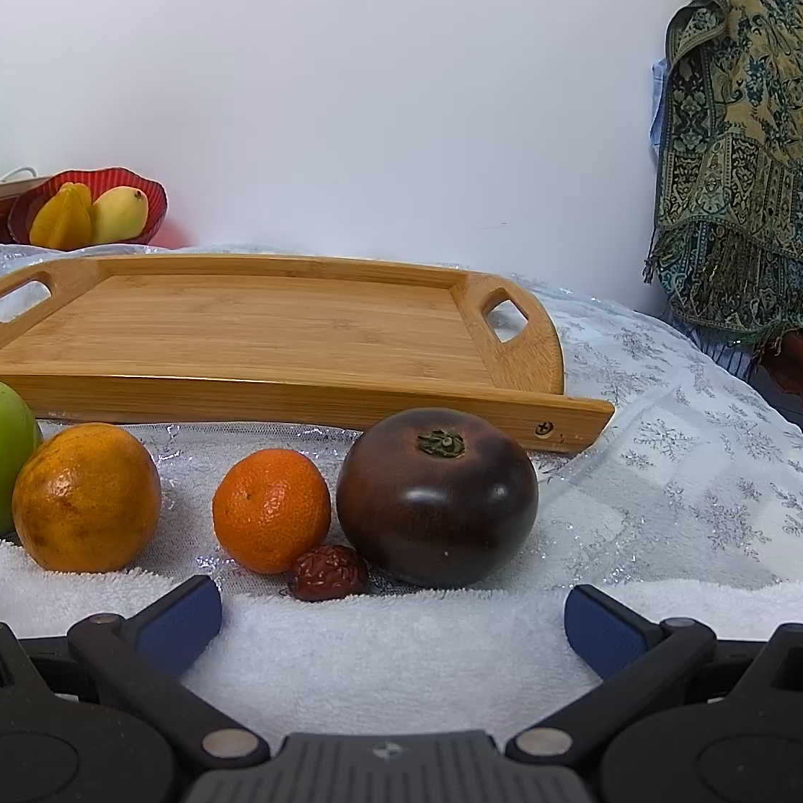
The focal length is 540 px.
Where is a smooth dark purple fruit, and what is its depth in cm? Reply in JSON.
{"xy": [437, 496], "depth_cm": 15.0}
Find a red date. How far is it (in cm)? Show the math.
Position in the image: (321, 574)
Opposite edges: (286, 578), (366, 566)
Size in the image = sqrt((366 - 286)^2 + (578 - 566)^2) = 81 px
Real size: about 2.4 cm
Depth = focal length * real size / size in the image = 540 * 2.4 / 81 = 16.0 cm
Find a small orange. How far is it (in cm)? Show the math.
Position in the image: (273, 502)
Opposite edges: (222, 546), (318, 472)
Size in the image = sqrt((318 - 222)^2 + (546 - 472)^2) = 121 px
Real size: about 3.8 cm
Depth = focal length * real size / size in the image = 540 * 3.8 / 121 = 17.0 cm
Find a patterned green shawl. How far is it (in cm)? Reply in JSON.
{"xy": [793, 193], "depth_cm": 54.0}
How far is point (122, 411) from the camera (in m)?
0.213
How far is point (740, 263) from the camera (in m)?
0.573
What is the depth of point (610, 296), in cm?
75.0
